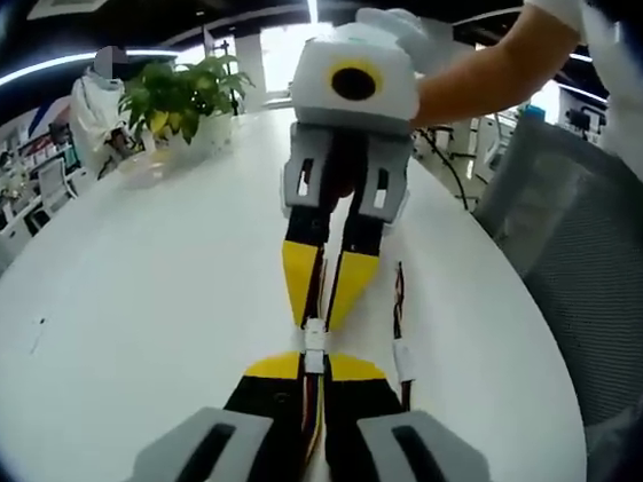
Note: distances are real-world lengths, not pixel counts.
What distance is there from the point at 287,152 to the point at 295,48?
477.7 centimetres

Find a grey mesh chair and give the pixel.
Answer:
(595, 266)

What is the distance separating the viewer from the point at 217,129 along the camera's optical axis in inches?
21.34

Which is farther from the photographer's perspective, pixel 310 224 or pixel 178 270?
pixel 178 270

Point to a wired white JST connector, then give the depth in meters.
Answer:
(314,344), 0.123 meters

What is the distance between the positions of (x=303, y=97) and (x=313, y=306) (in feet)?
0.398

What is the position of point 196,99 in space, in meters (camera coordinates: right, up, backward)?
(-0.311, 0.356, -0.470)

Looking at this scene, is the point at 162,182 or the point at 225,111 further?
the point at 225,111

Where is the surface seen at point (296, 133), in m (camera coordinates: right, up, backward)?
(-0.017, 0.072, -0.151)

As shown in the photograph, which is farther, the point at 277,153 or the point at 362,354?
the point at 277,153

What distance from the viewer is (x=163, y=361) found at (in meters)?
0.142

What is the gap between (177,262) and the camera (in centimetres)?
23.9

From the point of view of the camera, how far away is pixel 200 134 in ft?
1.705

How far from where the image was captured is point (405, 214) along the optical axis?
0.293 meters

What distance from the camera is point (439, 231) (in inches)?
10.26

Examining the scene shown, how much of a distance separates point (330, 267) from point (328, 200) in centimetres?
8.3

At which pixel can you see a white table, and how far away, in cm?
(159, 277), 22.0 cm

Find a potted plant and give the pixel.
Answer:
[182,88]

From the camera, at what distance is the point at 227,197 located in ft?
1.195

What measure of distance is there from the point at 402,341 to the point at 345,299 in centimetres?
6.3

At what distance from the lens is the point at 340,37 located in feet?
0.307
